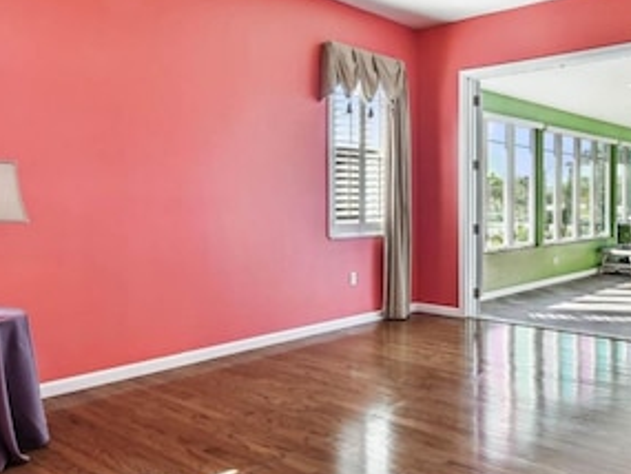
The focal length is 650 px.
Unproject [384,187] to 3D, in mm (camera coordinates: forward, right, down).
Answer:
(6263, 678, -497)

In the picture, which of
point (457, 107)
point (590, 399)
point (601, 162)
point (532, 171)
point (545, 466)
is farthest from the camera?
point (601, 162)

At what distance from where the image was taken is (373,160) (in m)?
6.17

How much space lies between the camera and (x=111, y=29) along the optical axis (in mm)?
4156

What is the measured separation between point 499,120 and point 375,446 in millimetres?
5948

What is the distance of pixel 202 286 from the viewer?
15.8ft

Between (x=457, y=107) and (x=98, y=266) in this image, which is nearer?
(x=98, y=266)

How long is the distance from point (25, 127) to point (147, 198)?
2.99ft

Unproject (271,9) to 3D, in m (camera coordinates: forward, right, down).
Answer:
(5.21, -0.36, -1.87)

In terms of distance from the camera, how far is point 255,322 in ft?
17.2

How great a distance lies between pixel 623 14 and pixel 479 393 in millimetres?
3399

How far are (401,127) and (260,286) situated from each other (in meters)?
2.25

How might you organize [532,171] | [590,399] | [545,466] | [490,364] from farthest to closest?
1. [532,171]
2. [490,364]
3. [590,399]
4. [545,466]

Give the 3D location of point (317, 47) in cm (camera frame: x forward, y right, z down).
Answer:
(561, 3, -168)

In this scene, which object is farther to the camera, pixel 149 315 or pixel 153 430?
pixel 149 315

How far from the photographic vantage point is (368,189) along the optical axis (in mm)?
6142

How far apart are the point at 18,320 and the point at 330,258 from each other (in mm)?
3113

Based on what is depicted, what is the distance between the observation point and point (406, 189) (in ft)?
20.7

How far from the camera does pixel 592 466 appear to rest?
2927 mm

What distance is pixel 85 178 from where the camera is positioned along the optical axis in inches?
161

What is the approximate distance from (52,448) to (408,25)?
5099 millimetres

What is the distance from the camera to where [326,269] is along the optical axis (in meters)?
5.81

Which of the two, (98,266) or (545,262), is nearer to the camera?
(98,266)
